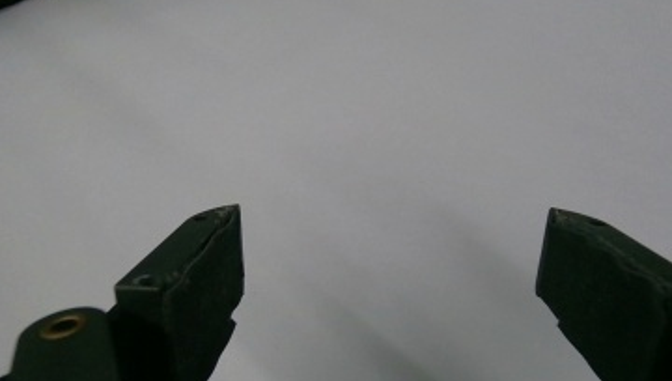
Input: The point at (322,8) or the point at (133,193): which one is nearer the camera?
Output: the point at (133,193)
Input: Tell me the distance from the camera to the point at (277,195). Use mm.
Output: 204 millimetres
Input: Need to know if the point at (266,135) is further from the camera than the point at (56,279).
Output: yes
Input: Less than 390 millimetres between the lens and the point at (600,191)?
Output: yes
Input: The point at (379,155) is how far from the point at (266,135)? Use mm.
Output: 66 millimetres
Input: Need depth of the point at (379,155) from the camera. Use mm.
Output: 211 millimetres
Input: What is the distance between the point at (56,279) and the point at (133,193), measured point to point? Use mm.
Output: 52 millimetres
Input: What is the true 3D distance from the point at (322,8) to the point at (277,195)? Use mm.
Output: 168 millimetres
